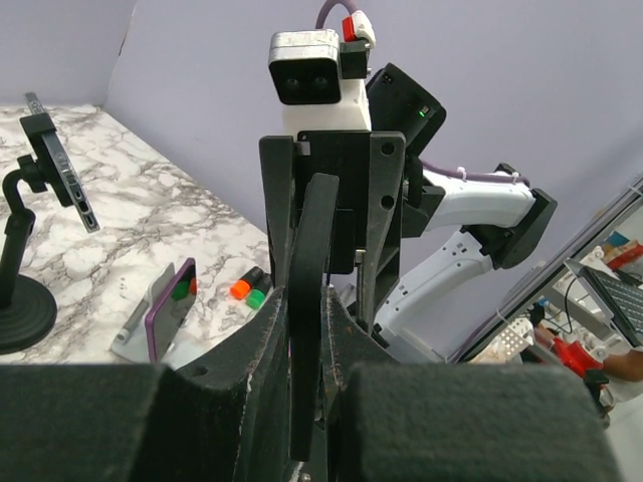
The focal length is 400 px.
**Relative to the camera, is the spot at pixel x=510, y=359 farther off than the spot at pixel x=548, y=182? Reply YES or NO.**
YES

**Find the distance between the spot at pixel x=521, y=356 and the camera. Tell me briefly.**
Roughly 1293 mm from the viewpoint.

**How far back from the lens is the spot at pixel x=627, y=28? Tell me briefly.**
Looks like 619 mm.

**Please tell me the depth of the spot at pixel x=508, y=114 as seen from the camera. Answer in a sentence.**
That's 706 mm.

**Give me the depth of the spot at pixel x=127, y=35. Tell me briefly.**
Approximately 888 mm.

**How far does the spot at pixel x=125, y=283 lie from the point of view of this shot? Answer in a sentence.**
The camera is 580 mm from the spot at pixel x=125, y=283.

